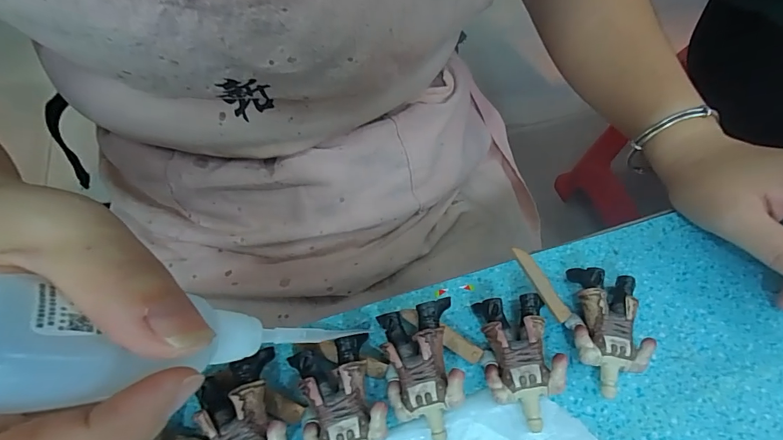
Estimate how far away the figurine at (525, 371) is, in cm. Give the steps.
Edges: (520, 306), (543, 424)
Actual size ≈ 5.8 cm
Size in pixels = sqrt((543 - 520)^2 + (424 - 306)^2) = 120 px
Focal length ≈ 410 px
Depth = focal length * actual size / size in pixels = 410 * 5.8 / 120 = 19.8 cm
